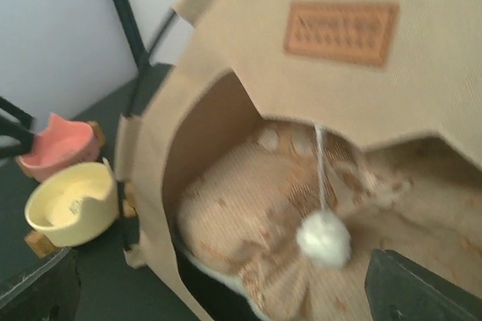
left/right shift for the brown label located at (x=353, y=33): 0.068 metres right
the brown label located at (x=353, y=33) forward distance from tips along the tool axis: 0.116 metres
